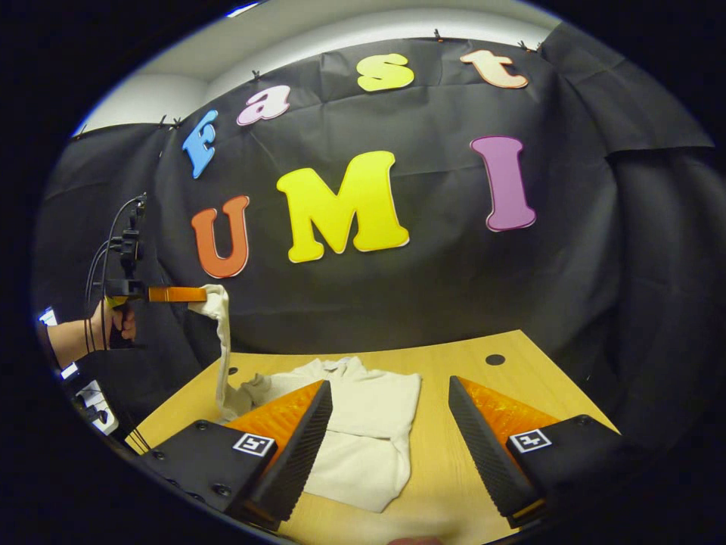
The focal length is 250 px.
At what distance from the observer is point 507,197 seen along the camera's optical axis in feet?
1.82

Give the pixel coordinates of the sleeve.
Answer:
(222, 344)

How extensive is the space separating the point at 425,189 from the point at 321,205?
296 millimetres

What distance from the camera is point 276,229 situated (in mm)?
725

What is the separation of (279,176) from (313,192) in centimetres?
15.2

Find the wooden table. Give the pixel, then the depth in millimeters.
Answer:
(510, 378), 442 millimeters

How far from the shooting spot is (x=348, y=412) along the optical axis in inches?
17.81

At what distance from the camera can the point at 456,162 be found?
57.0 centimetres

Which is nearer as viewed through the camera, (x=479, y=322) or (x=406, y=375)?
(x=406, y=375)

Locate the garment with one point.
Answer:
(370, 424)

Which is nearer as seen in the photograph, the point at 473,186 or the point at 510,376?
the point at 510,376

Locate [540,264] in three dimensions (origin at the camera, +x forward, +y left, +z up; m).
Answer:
(0.582, -0.525, 0.031)

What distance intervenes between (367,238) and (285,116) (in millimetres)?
599

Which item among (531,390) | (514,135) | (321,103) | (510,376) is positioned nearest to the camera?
(531,390)

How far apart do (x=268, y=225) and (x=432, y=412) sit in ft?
2.42

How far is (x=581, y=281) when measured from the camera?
1.725 feet

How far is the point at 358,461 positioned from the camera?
29.2 cm

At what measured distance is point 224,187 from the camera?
0.73m

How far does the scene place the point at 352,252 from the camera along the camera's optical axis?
0.68m

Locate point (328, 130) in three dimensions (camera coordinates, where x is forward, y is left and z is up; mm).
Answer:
(641, 122, 507)
